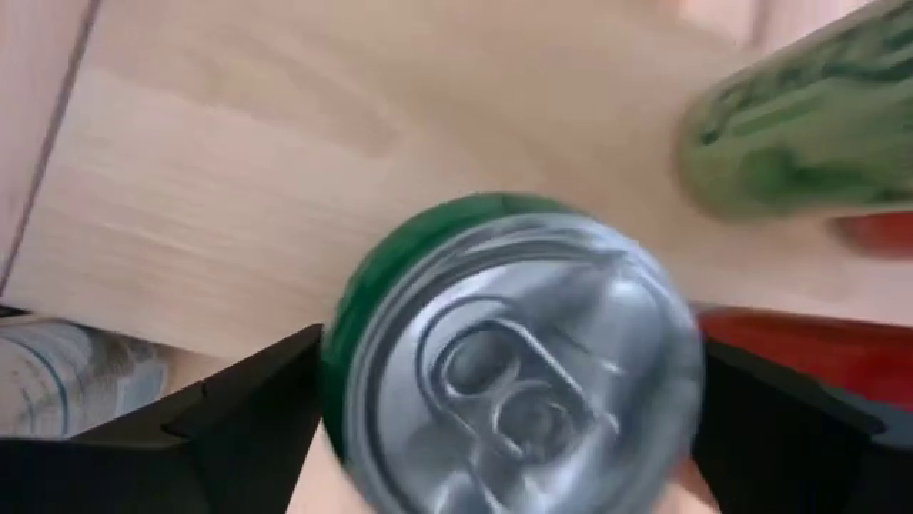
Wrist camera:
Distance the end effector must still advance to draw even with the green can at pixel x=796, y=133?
About 5.7 cm, forward only.
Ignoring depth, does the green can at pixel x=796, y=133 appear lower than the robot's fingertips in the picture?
No.
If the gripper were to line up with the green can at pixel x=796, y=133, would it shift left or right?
Right, I think.
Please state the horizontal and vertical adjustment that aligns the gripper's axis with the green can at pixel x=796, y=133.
Shift 10.0 cm right and 4.2 cm up.
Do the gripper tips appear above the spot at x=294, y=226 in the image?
No.
